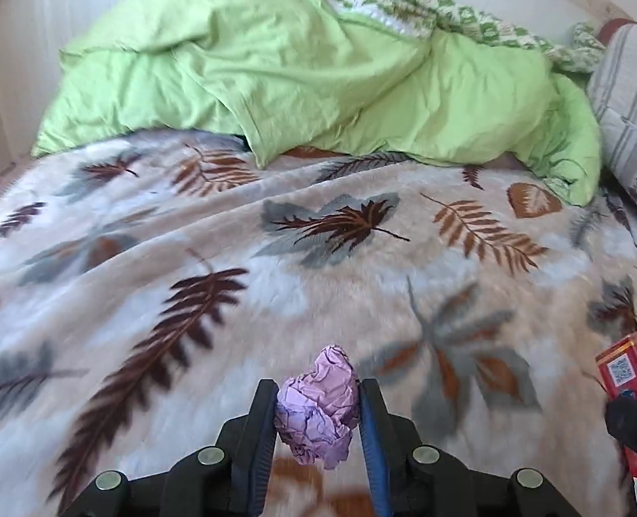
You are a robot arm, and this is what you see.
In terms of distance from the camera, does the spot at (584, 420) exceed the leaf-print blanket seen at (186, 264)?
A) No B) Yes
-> A)
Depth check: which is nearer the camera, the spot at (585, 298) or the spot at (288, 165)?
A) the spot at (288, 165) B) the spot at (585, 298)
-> B)
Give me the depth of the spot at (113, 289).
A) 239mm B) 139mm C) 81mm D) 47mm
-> A)
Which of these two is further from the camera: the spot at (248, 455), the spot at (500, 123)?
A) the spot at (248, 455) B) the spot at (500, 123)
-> B)
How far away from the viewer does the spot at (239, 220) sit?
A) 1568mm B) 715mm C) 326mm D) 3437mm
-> C)
